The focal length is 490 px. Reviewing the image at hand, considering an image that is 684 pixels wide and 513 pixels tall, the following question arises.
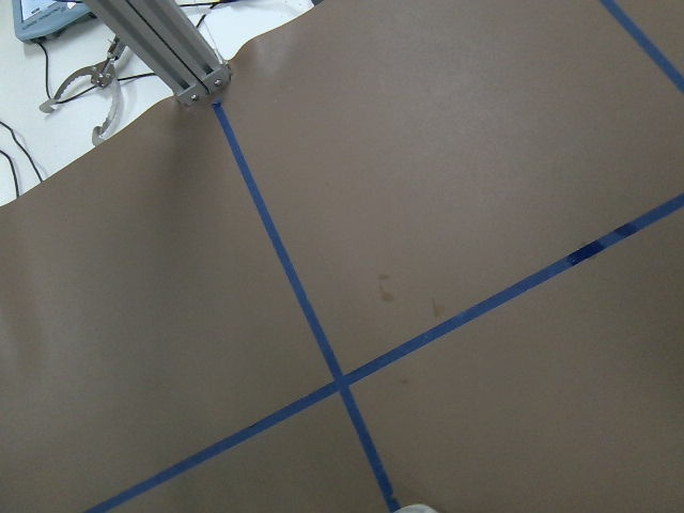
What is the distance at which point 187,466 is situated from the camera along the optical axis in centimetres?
45.5

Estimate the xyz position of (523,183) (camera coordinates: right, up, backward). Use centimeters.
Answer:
(17.2, 6.8, -46.8)

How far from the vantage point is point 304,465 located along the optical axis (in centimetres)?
43.5

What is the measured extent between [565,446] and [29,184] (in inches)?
27.89

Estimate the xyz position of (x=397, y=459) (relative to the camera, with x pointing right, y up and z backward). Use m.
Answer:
(0.047, -0.175, -0.421)

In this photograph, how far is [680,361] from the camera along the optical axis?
0.399 metres

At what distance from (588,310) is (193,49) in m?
0.458

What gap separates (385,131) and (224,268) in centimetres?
21.8

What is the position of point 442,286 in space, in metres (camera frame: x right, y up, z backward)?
(0.093, -0.030, -0.455)

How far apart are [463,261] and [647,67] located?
0.863ft

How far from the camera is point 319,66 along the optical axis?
21.83 inches

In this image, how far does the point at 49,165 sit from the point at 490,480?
69.3cm

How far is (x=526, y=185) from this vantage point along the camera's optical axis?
467 mm

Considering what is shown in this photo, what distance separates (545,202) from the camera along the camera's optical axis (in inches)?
18.05

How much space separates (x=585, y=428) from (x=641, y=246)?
0.540 feet

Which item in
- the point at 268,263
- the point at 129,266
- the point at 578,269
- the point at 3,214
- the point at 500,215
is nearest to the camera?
the point at 578,269

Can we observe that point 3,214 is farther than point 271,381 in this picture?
Yes

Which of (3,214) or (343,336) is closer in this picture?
(343,336)

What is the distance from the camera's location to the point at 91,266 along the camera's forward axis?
0.540 m

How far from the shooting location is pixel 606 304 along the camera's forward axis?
423 millimetres

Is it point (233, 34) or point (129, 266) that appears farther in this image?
point (233, 34)

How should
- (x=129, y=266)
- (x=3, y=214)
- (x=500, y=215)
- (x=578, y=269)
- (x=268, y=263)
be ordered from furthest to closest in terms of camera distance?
(x=3, y=214)
(x=129, y=266)
(x=268, y=263)
(x=500, y=215)
(x=578, y=269)

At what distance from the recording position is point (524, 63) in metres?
0.505
